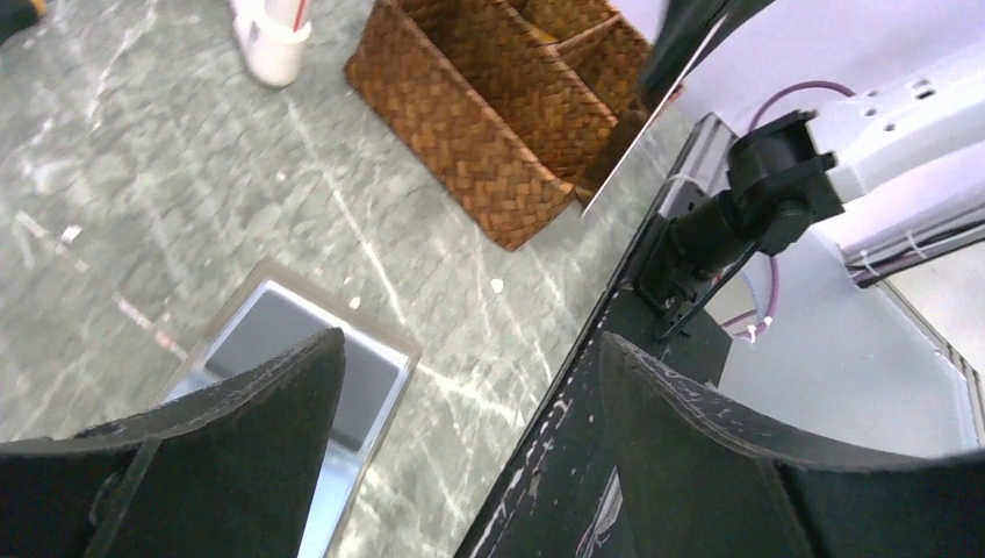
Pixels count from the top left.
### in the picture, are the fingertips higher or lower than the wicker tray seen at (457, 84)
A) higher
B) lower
B

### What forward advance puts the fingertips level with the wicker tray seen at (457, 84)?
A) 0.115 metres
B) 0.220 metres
B

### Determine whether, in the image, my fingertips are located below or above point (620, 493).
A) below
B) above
B

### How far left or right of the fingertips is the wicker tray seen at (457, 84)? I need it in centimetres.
Left 1.8 centimetres.

